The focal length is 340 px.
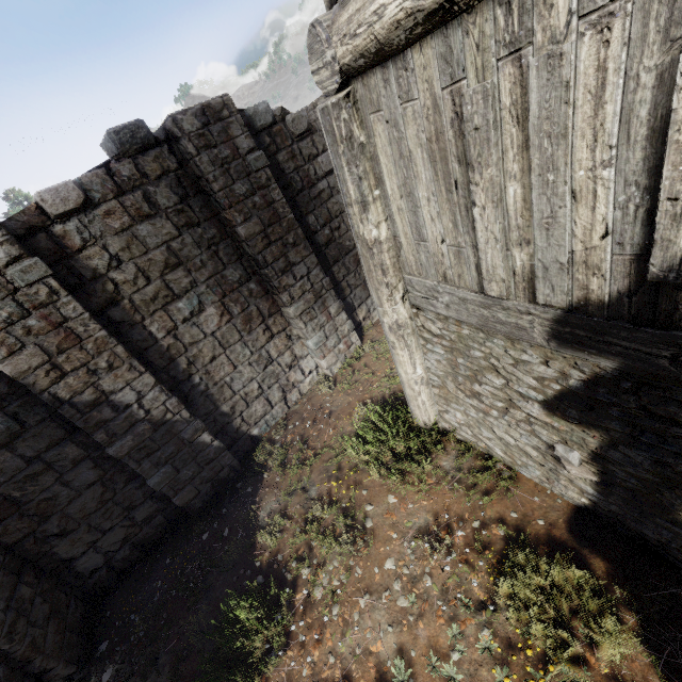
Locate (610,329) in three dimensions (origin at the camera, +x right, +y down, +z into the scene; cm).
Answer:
(186, -8, 236)

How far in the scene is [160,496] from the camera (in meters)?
6.85

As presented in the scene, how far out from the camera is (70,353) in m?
5.30

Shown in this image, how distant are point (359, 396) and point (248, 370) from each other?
2.57 metres

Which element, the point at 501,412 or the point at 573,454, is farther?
the point at 501,412

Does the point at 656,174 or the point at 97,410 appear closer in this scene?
the point at 656,174

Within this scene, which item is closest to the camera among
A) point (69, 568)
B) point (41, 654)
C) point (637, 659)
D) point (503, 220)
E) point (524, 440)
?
point (503, 220)

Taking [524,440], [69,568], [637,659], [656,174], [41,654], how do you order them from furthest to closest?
[69,568] > [41,654] > [524,440] > [637,659] > [656,174]

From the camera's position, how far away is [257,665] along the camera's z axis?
434 centimetres

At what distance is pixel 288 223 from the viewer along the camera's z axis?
24.3ft

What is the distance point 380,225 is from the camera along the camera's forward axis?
3912 millimetres

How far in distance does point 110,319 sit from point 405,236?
205 inches

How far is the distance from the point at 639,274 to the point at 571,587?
126 inches

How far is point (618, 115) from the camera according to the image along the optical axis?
69.7 inches

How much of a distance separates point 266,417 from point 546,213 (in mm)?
7200

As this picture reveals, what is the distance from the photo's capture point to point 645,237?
195 cm

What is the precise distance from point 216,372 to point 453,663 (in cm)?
595

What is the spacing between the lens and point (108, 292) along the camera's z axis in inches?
230

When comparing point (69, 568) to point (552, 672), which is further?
point (69, 568)

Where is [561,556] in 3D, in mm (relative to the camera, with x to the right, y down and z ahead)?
(2440, 2393, 3781)

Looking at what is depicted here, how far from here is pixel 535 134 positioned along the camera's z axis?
82.6 inches

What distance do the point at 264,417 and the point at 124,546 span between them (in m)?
3.54

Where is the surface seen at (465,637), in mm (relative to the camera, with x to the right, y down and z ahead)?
(1318, 3151, 3621)
